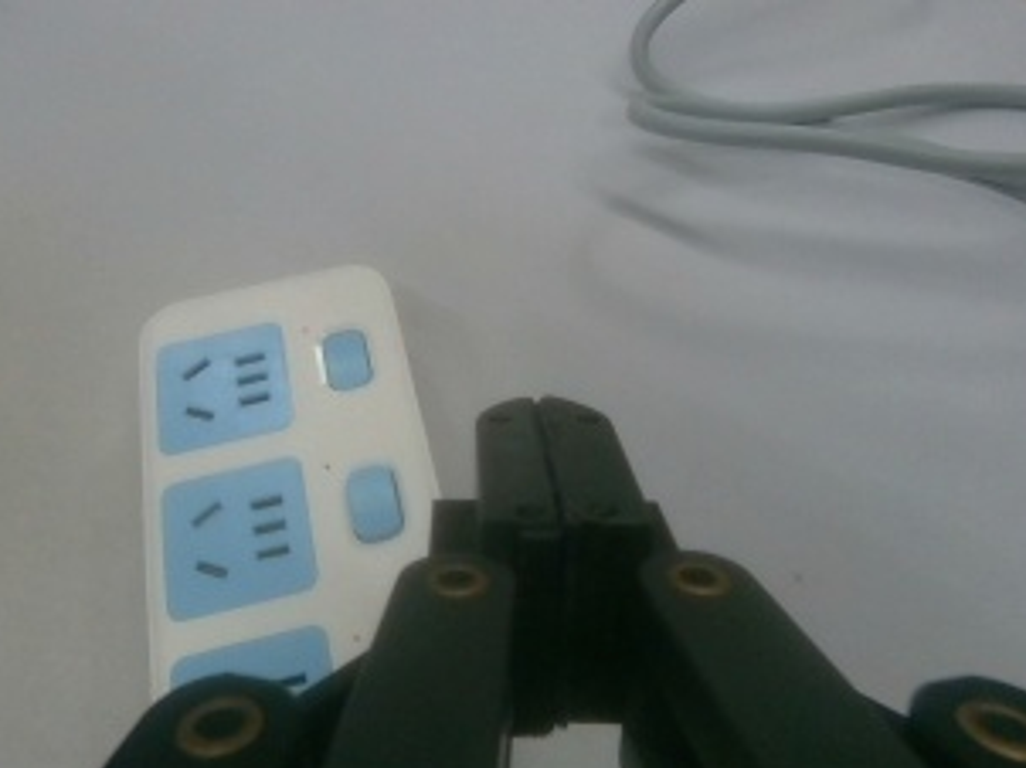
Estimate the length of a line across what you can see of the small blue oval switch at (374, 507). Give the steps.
Real span ≈ 1.7 cm
Opposite edges: (367, 471), (381, 537)
Span in the image = √((381 − 367)² + (537 − 471)²) = 67 px
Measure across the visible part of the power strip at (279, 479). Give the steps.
Real span ≈ 7.0 cm
Opposite edges: (145, 486), (434, 472)
Span in the image = √((434 − 145)² + (486 − 472)²) = 289 px
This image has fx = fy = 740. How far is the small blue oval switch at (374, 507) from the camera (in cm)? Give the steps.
Distance from the camera = focal length × real span / span in the image = 740 × 1.7 / 67 = 18.8 cm
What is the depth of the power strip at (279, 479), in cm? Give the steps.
Distance from the camera = focal length × real span / span in the image = 740 × 7.0 / 289 = 17.9 cm
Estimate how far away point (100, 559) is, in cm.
20.1
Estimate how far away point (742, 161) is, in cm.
26.4
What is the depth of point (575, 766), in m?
0.173
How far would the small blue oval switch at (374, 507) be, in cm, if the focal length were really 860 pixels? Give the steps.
Distance from the camera = focal length × real span / span in the image = 860 × 1.7 / 67 = 21.8 cm
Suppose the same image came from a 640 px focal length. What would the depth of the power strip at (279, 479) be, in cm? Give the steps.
Distance from the camera = focal length × real span / span in the image = 640 × 7.0 / 289 = 15.5 cm
